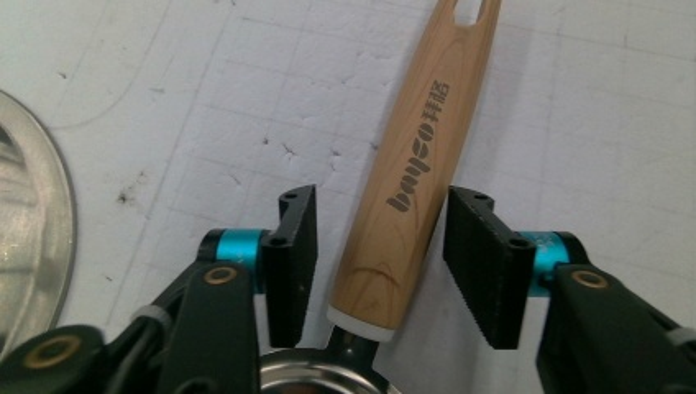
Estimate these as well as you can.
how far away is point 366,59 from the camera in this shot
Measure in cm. 13.3 cm
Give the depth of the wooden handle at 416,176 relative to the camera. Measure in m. 0.099 m
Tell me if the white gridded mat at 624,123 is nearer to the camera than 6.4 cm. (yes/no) no
